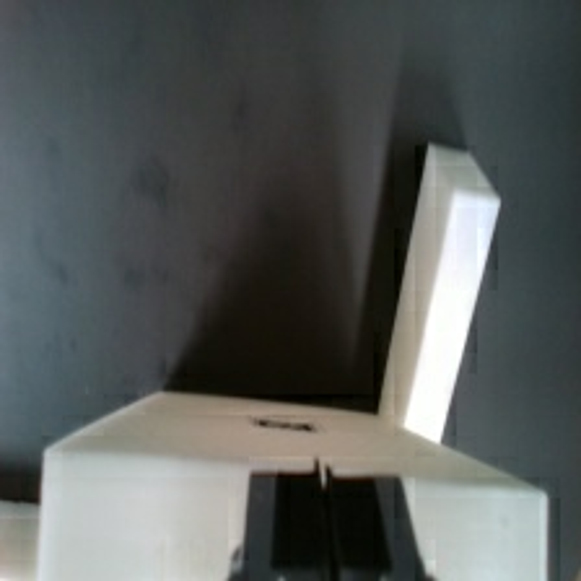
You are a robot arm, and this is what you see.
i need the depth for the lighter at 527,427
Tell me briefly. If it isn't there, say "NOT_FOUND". NOT_FOUND
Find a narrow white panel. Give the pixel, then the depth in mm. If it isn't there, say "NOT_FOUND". 447,273, 176 mm
